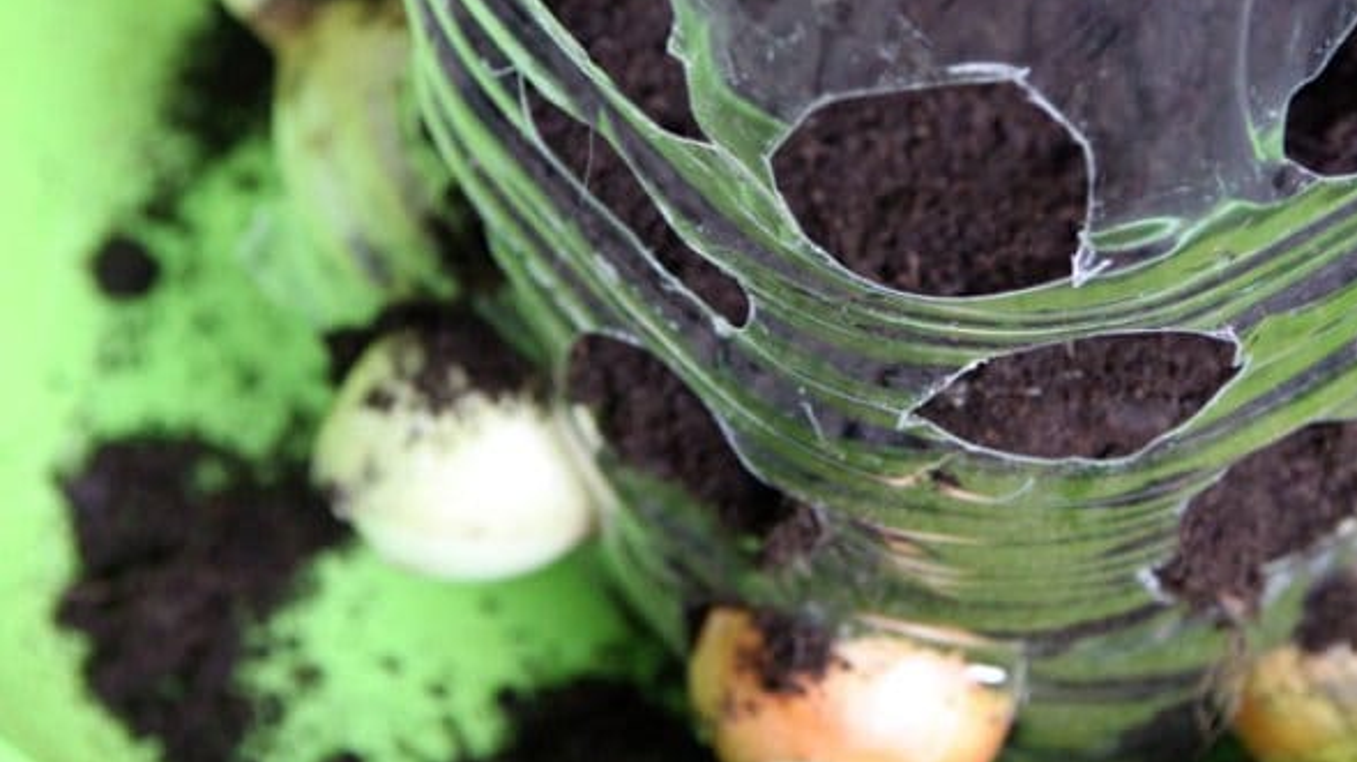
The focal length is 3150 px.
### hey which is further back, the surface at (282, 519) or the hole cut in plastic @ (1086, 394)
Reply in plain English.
The surface at (282, 519) is more distant.

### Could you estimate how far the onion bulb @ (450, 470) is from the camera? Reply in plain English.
That's 44 centimetres.

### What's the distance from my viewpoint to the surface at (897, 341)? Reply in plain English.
Roughly 39 centimetres.

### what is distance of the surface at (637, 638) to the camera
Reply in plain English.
Somewhere near 48 centimetres.

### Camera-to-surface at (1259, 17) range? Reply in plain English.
37 centimetres or so.

